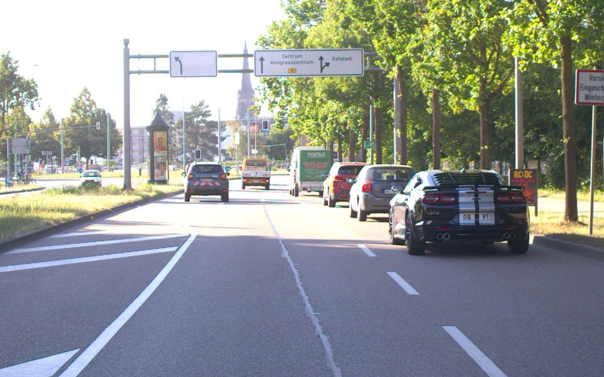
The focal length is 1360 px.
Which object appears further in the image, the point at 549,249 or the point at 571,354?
the point at 549,249

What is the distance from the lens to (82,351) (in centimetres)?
1087

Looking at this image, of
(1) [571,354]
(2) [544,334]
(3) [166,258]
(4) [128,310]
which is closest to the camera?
(1) [571,354]

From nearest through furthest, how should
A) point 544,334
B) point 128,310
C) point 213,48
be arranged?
1. point 544,334
2. point 128,310
3. point 213,48

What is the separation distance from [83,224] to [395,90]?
3720 cm

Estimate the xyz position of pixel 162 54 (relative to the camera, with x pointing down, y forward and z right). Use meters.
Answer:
(-6.09, 62.00, -6.36)

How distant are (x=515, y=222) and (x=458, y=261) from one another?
1.04 meters

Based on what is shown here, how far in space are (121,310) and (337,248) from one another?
32.0ft

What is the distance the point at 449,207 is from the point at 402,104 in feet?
158

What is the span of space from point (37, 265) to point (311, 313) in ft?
22.9

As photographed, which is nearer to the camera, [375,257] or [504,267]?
[504,267]

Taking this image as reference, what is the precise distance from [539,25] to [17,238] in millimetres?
11765

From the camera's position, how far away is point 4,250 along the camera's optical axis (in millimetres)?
21173

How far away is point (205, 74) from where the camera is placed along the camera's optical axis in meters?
61.9

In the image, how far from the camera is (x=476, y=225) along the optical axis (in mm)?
20041

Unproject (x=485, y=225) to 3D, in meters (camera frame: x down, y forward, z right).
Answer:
(0.55, 20.06, 2.70)

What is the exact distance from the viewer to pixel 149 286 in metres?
16.4

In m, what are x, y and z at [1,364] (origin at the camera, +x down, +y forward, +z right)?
(1.31, 10.18, -2.24)

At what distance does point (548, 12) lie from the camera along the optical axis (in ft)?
93.4

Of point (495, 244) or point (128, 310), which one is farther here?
point (495, 244)

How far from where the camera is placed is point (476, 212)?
65.1 feet

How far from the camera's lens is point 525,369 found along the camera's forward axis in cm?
1011

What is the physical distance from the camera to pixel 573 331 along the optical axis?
1226cm
